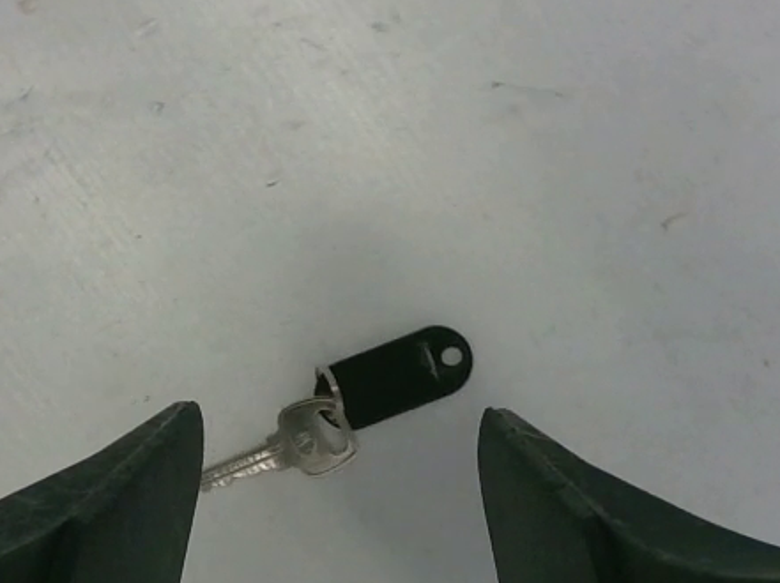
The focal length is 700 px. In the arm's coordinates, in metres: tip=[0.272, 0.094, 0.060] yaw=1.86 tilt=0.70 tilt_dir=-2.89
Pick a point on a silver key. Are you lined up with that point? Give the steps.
Silver key: pixel (315, 440)
Going straight down, the gripper lands at: (335, 367)
Gap right in the image ≈ -0.006 m
Gap up in the image ≈ -0.022 m
Image right, in the arm's axes = (cos(yaw), sin(yaw)) = (cos(1.86), sin(1.86)) = (-0.285, 0.958)
Image up, in the arm's axes = (-sin(yaw), cos(yaw)) = (-0.958, -0.285)
Move = gap right × image right + gap up × image up = -0.006 × (-0.285, 0.958) + (-0.022) × (-0.958, -0.285) = (0.023, 0.001) m
New position = tip + move = (0.272, 0.094) + (0.023, 0.001) = (0.295, 0.095) m
Length of the move = √(0.023² + 0.001²) = 0.023 m
Lined up (within 0.02 m)? 0.023 ≥ 0.02, so no
